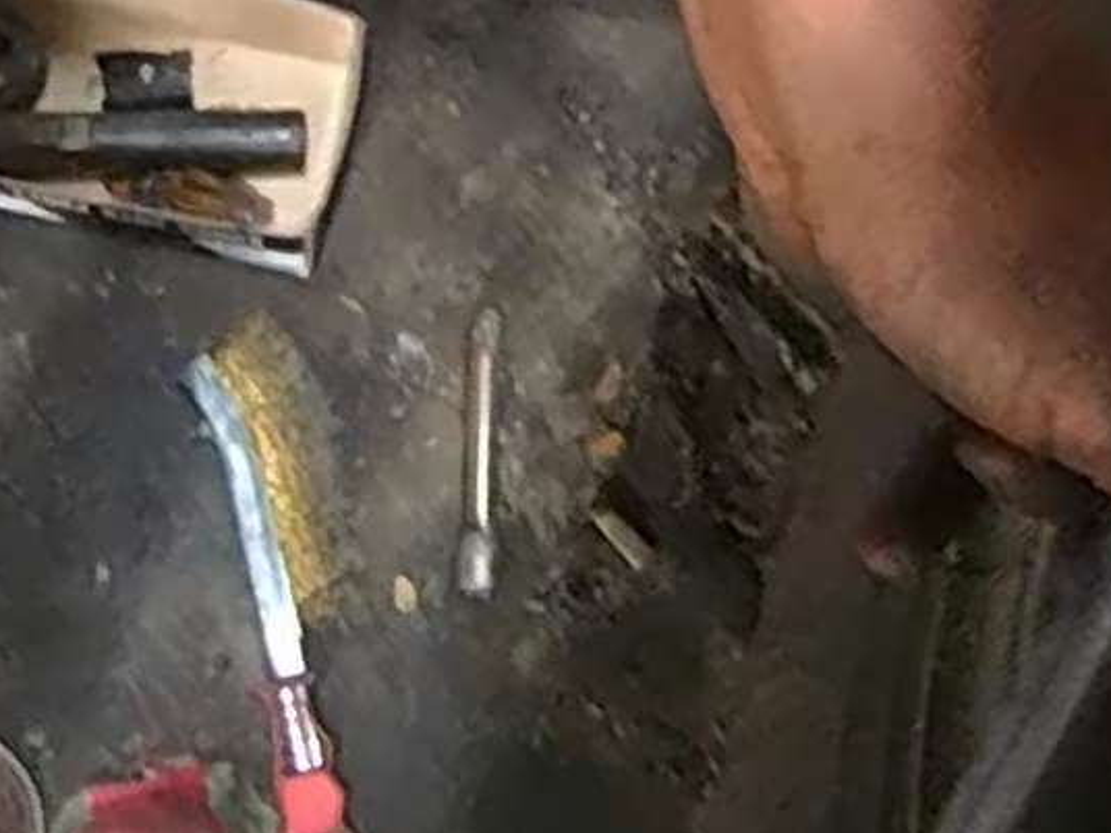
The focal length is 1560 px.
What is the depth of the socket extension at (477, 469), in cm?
67.4
